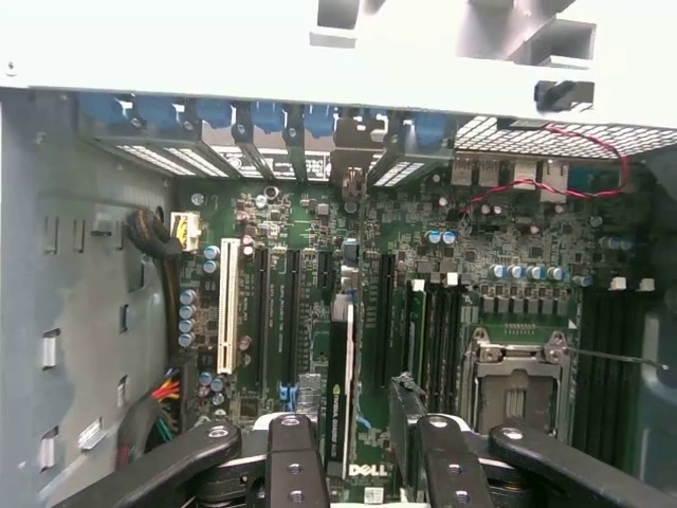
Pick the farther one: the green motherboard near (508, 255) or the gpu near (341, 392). the green motherboard
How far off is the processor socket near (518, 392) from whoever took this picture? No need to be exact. 11 in
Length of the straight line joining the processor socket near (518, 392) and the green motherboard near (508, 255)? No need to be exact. 4 in
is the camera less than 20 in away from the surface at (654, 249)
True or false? true
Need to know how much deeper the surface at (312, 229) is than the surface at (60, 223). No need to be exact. 5 in
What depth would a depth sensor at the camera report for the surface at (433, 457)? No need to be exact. 3 in
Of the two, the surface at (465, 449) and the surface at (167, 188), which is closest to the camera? the surface at (465, 449)
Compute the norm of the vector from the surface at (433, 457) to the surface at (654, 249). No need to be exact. 11 in
